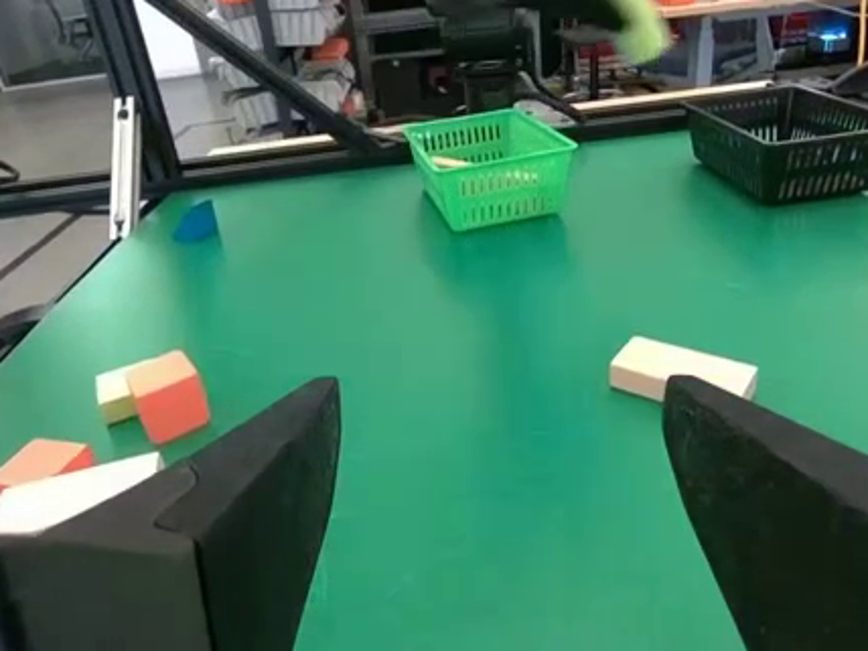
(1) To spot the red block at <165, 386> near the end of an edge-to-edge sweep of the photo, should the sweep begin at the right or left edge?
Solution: Right.
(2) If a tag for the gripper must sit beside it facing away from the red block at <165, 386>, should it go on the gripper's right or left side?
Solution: Right.
